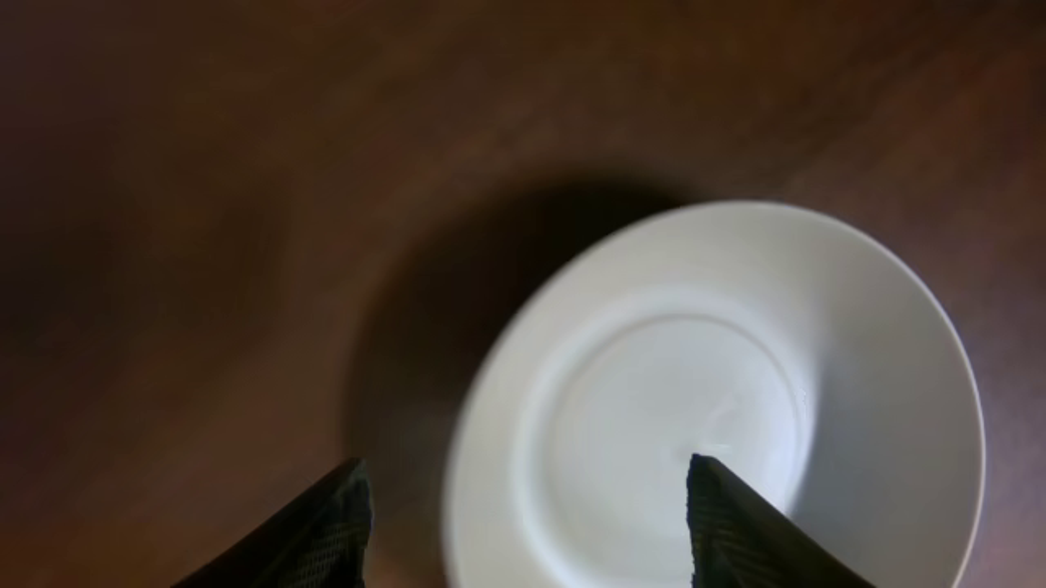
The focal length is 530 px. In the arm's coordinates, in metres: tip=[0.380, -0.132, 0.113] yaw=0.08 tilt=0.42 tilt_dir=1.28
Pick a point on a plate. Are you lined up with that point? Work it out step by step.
Plate: at (736, 337)
Going straight down, the gripper lands at: (471, 369)
Gap right in the image: about 0.113 m
Gap up in the image: about 0.011 m
Image right, in the arm's axes = (cos(yaw), sin(yaw)) = (cos(0.08), sin(0.08)) = (0.997, 0.080)
Image up, in the arm's axes = (-sin(yaw), cos(yaw)) = (-0.080, 0.997)
Move = gap right * image right + gap up * image up = 0.113 * (0.997, 0.080) + 0.011 * (-0.080, 0.997) = (0.112, 0.020) m
New position = tip + move = (0.380, -0.132) + (0.112, 0.020) = (0.492, -0.112) m
Length of the move = sqrt(0.112^2 + 0.020^2) = 0.114 m
Lined up (within 0.02 m)? 0.114 >= 0.02, so no
